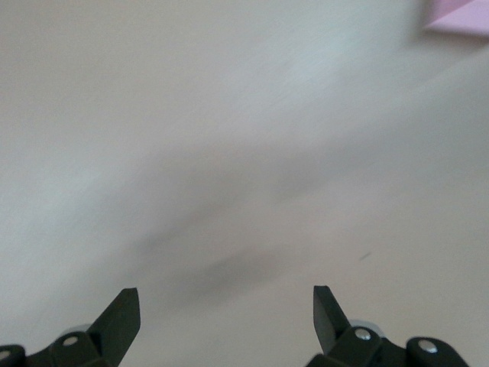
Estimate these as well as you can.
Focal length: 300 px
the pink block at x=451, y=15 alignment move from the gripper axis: 17.9 cm right, 18.8 cm up
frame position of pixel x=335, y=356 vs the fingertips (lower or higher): lower
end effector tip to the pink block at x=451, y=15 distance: 27.7 cm
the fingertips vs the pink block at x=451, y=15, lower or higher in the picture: lower
